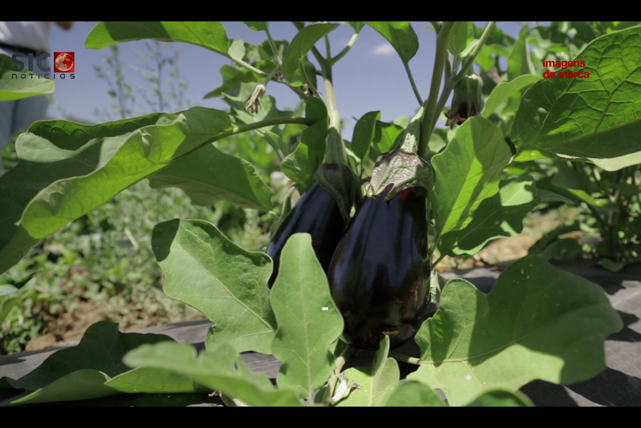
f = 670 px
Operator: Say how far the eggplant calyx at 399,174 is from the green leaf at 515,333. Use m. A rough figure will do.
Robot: roughly 0.20 m
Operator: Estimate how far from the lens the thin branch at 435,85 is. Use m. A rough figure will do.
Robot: Roughly 0.72 m from the viewpoint.
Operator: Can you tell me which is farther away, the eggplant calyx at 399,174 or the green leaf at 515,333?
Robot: I'd go with the eggplant calyx.
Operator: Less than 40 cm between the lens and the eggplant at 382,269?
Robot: No.
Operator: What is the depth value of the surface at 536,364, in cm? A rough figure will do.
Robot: I'd say 51 cm.
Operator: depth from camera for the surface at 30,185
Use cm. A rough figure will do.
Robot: Depth: 63 cm.
